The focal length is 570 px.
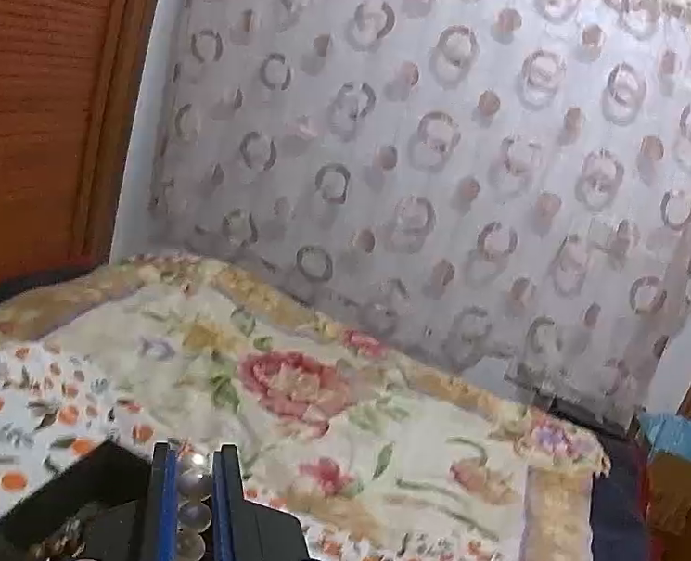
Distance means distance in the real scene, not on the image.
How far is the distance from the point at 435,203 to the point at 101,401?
1556mm

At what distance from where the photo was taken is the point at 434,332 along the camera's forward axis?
7.198 feet

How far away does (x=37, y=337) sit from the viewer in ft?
3.061

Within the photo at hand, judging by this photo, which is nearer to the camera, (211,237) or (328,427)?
(328,427)

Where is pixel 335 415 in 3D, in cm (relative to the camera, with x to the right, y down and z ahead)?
(-1.6, 27.2, 114.2)

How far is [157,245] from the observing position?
239.0cm

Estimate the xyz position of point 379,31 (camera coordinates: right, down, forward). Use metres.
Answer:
(0.168, -0.913, 1.981)

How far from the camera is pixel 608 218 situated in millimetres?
1921

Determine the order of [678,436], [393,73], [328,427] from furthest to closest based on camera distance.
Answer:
[393,73] → [678,436] → [328,427]

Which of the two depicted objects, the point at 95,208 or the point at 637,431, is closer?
the point at 95,208

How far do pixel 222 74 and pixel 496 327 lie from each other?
1.438m

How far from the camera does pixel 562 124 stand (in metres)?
1.904

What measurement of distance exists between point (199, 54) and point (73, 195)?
112.2 centimetres

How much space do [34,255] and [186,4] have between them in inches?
55.80

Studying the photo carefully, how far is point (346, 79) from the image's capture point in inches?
80.73

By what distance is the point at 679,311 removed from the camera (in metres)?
1.885

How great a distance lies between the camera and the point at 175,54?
7.096 feet
